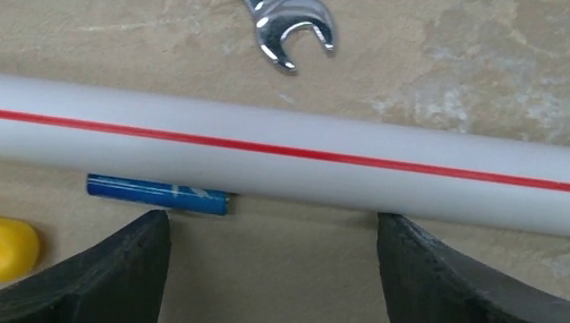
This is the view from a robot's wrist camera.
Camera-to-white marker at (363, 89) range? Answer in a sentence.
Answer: I can't see the white marker here.
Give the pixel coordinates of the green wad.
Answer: I can't see the green wad here.
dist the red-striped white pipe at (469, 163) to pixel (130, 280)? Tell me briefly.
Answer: Somewhere around 9.0 cm.
